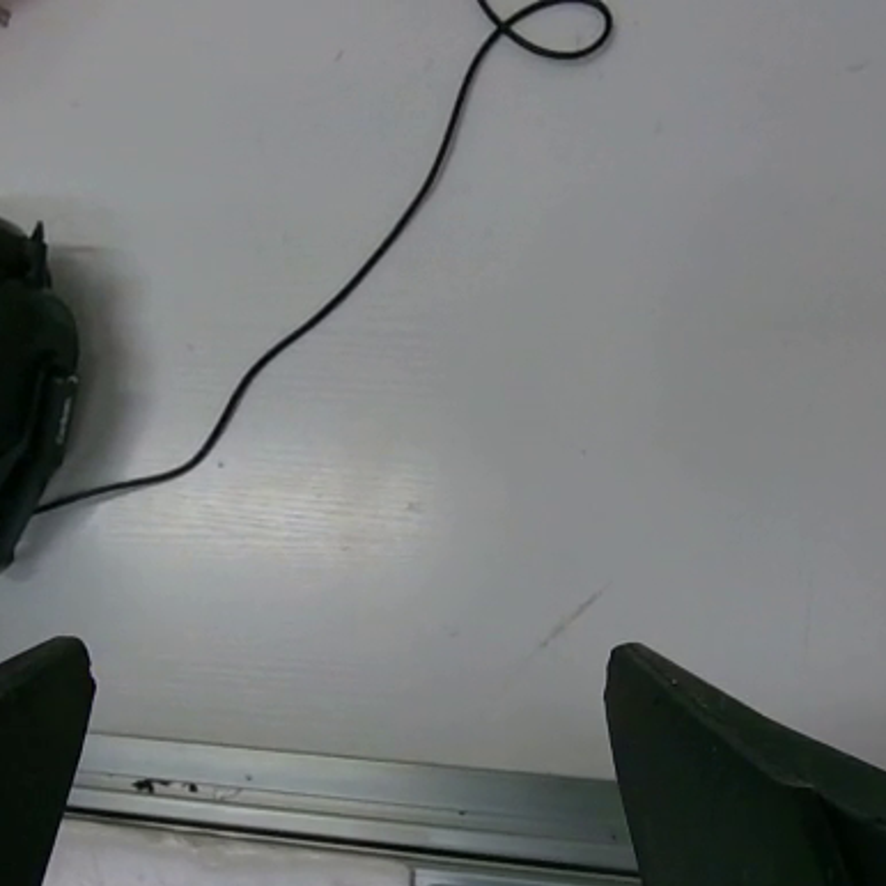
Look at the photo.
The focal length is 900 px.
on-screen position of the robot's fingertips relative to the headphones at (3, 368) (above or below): below
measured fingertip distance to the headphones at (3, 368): 0.316 metres
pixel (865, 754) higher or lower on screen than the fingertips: lower
